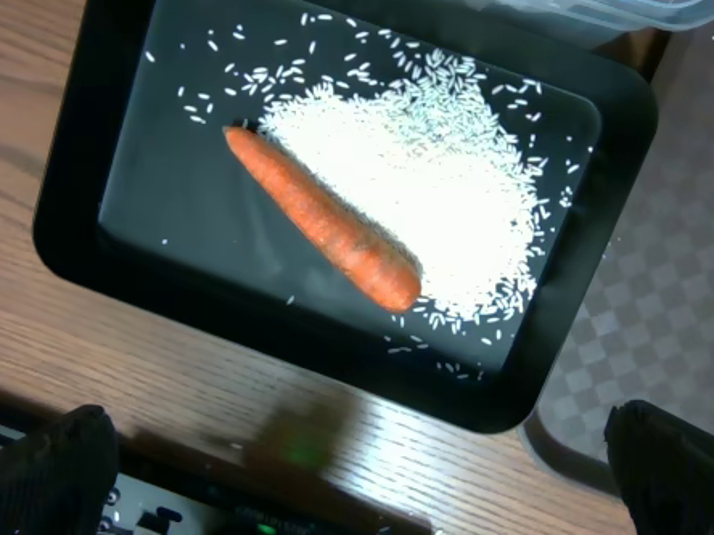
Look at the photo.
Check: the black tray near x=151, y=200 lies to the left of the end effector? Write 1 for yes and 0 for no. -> 1
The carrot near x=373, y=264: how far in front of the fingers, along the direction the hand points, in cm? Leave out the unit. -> 16.5
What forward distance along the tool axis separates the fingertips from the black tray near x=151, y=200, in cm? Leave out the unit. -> 20.9
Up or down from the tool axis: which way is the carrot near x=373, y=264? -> down
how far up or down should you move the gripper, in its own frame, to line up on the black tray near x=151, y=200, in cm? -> down: 3.5
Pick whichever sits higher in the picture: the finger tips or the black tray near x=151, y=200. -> the black tray near x=151, y=200
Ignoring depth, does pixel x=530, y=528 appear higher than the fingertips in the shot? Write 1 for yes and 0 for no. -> 0
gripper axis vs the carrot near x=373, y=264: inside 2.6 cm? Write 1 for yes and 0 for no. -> 0
